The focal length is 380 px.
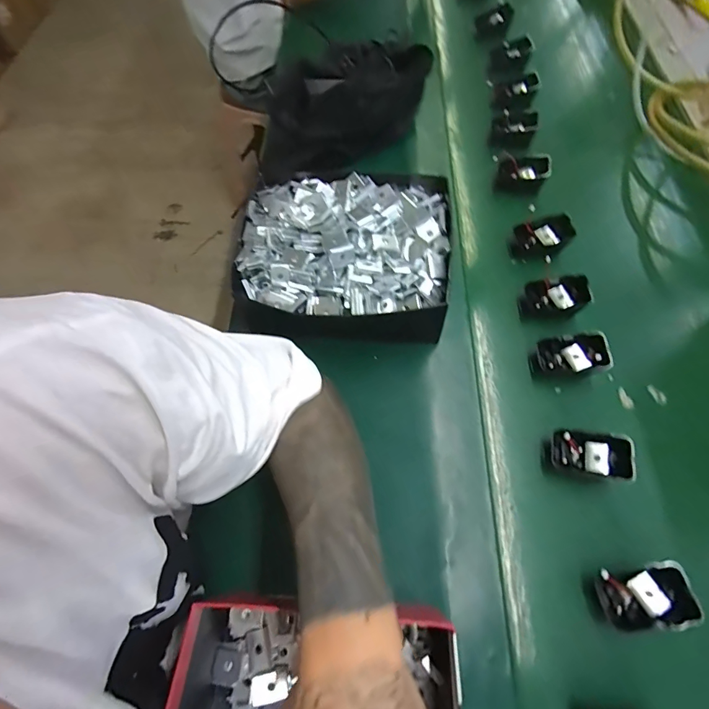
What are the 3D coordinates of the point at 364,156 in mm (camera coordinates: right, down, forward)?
(15, -307, 595)

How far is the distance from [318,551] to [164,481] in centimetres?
10.5

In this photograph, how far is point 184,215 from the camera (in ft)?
4.87

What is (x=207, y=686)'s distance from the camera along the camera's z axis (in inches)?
12.09

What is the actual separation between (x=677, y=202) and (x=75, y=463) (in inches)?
33.06

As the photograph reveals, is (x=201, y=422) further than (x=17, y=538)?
Yes

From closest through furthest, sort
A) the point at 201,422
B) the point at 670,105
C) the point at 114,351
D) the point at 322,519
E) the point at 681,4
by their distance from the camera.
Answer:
1. the point at 114,351
2. the point at 201,422
3. the point at 322,519
4. the point at 670,105
5. the point at 681,4

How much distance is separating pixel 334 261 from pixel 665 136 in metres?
0.56

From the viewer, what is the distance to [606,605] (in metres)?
0.34

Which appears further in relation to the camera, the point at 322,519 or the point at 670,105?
the point at 670,105

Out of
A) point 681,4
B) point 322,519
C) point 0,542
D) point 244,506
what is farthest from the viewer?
point 681,4

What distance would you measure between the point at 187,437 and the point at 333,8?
1.07 meters

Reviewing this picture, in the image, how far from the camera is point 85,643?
17.8 cm

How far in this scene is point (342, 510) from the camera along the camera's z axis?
25.9cm

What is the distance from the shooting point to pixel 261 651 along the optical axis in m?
0.32

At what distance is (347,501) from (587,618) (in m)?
0.28

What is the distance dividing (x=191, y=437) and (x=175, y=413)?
0.02m

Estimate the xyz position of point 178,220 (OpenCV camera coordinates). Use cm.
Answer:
(-67.4, -51.1, 146.8)

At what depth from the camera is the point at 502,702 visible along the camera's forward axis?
31.2cm

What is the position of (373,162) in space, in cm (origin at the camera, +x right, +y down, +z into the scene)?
(3.0, -30.2, 60.2)

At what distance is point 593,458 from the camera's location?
38.6 cm

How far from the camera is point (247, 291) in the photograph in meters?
0.41

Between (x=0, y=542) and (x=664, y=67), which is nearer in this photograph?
(x=0, y=542)
